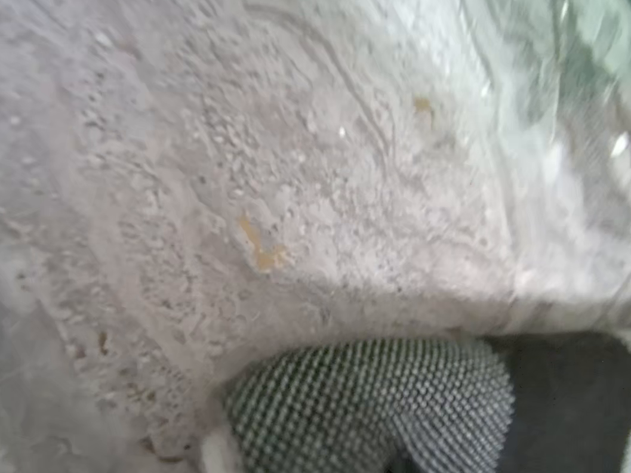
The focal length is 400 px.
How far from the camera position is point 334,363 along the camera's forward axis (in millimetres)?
88

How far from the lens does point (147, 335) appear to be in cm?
8.2

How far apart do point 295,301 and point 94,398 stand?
45 millimetres

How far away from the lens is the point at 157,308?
83 millimetres

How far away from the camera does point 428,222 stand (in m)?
0.117

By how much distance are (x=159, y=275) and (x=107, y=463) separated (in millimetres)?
36

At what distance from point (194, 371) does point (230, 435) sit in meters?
0.018

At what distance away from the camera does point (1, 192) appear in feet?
0.232

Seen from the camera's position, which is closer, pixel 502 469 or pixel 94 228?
pixel 94 228

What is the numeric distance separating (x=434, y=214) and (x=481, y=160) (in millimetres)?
25

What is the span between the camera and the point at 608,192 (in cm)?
16.2

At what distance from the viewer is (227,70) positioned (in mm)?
88

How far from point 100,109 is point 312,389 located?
0.065 meters

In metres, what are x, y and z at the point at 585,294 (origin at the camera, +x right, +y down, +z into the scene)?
(0.109, 0.022, 0.158)

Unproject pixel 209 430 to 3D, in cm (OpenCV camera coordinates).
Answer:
(-2.3, 4.0, 8.9)

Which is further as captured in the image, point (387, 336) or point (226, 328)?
point (387, 336)

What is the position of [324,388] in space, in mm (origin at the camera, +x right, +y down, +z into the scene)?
(2, 30, 83)

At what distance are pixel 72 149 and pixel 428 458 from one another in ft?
0.310

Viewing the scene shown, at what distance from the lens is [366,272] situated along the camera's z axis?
0.107m

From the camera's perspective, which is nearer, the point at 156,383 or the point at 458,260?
the point at 156,383

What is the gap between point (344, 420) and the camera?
0.081m
